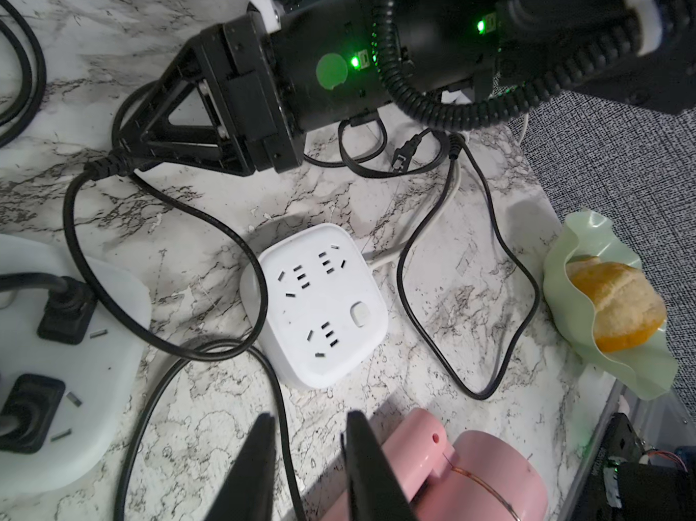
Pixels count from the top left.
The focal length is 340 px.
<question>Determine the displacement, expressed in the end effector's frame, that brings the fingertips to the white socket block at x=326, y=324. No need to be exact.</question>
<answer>The gripper should go 1 in to the right, 3 in down and 5 in forward.</answer>
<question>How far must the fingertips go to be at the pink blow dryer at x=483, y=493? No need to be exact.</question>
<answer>Distance from the fingertips to the pink blow dryer at x=483, y=493: 8 in.</answer>
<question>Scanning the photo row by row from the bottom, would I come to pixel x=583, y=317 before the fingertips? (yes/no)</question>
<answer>No.</answer>
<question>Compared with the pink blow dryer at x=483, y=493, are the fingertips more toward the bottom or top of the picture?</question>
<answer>The fingertips are nearer the top of the picture than the pink blow dryer at x=483, y=493.</answer>
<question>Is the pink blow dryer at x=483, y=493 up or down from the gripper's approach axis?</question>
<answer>For pointing at the pink blow dryer at x=483, y=493, the required vertical shift in the tool frame is down.</answer>
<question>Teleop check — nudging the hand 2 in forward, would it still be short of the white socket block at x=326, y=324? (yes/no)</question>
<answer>yes</answer>
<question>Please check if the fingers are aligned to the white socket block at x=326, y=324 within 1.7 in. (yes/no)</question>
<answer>no</answer>
